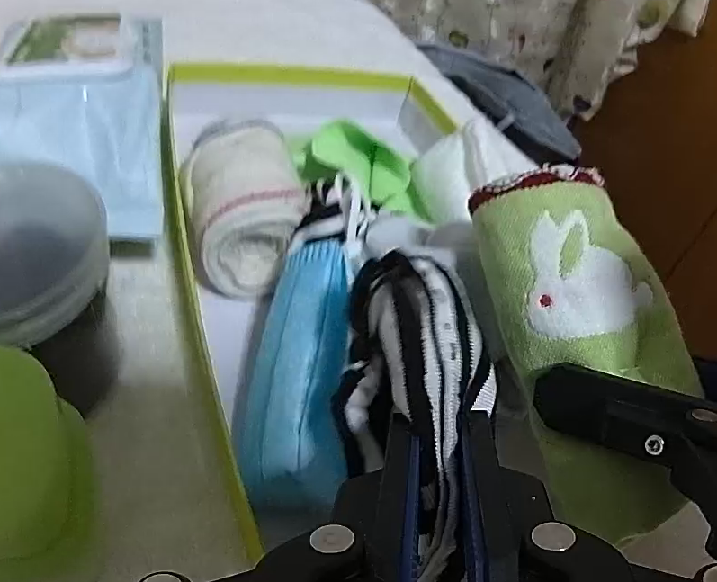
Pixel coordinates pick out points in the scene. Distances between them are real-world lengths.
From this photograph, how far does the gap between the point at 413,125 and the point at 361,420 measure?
239 millimetres

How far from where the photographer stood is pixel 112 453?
6.28 inches

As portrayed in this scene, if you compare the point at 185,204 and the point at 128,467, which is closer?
the point at 128,467

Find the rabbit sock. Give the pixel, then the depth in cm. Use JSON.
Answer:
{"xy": [570, 286], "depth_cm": 14.3}

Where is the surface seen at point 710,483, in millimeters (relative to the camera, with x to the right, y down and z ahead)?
(67, 38, 87)

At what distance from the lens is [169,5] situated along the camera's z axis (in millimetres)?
405

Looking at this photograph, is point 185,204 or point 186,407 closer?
point 186,407

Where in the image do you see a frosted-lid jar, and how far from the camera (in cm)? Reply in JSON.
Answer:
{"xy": [4, 268], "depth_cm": 12.8}

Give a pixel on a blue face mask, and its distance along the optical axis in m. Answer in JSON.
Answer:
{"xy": [300, 358], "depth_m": 0.154}

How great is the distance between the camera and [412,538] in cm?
8.1

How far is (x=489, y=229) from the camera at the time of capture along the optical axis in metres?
0.154

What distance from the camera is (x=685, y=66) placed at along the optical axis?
0.813 meters

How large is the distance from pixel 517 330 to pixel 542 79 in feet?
3.269

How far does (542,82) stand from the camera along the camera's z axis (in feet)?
3.272

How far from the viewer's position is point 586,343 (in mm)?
139

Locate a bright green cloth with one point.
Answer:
[359,160]

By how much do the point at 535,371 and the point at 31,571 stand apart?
0.139 metres

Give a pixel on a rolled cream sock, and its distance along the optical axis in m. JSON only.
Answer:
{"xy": [242, 214], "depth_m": 0.186}

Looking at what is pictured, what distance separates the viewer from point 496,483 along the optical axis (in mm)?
90

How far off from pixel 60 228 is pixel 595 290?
15.2 centimetres

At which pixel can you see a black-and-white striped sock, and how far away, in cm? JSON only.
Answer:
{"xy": [413, 340], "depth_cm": 12.2}

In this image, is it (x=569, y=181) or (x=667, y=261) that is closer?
(x=569, y=181)

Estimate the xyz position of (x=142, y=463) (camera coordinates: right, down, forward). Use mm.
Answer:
(-69, 54, 160)
